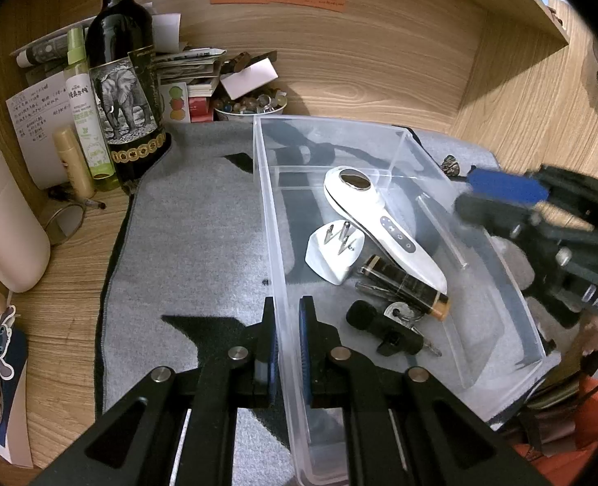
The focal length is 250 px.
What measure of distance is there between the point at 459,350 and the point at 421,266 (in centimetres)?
8.2

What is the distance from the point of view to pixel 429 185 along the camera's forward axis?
0.213 meters

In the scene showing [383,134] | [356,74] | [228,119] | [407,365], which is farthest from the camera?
[356,74]

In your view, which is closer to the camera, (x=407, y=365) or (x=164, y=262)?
(x=407, y=365)

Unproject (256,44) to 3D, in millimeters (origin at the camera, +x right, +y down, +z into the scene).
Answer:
(-63, -306, 296)

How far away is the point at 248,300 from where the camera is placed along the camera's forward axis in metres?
0.176

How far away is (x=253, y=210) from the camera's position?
23.2cm

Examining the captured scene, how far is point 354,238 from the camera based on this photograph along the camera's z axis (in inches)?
7.06

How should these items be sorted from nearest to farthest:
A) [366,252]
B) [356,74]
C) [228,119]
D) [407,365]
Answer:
1. [407,365]
2. [366,252]
3. [228,119]
4. [356,74]

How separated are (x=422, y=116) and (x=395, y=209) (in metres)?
0.344

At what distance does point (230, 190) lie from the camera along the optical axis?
0.244 m

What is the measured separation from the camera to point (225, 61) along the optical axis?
0.997 ft

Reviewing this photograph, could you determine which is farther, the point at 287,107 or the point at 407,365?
the point at 287,107

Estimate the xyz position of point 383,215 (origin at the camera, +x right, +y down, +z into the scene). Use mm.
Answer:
(75, -24, 213)

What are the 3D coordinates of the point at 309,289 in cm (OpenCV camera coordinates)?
(0.8, 3.5, 18.6)

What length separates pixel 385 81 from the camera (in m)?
0.382

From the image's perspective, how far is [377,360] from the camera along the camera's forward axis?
0.511 ft

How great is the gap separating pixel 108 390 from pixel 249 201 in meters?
0.207

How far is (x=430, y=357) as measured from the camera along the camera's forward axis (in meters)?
0.160

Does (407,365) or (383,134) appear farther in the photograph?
(383,134)

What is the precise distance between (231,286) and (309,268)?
6.2 centimetres

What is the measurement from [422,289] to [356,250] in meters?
0.064

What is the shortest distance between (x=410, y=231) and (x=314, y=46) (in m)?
0.325
